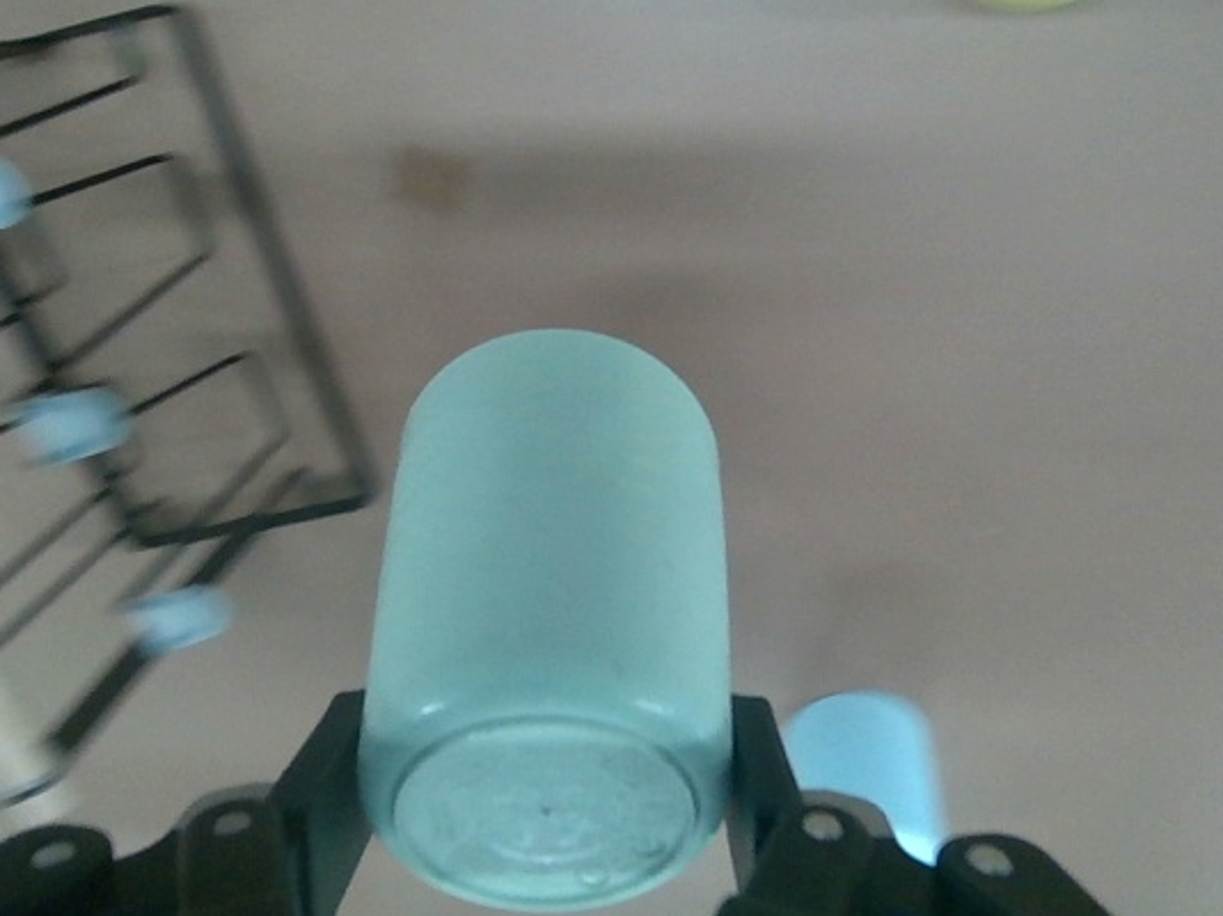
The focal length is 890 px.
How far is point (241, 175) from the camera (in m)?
0.370
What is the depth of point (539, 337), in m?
0.187
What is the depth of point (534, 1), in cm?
33.7
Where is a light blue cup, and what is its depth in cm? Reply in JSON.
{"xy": [548, 733], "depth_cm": 12.4}
